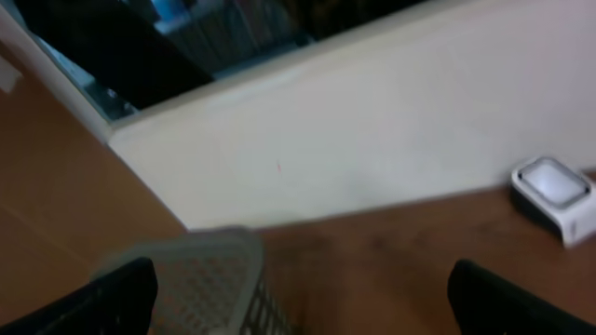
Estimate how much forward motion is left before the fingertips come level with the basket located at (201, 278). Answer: 25.8 cm
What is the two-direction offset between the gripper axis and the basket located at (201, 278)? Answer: left: 14.6 cm / down: 27.2 cm
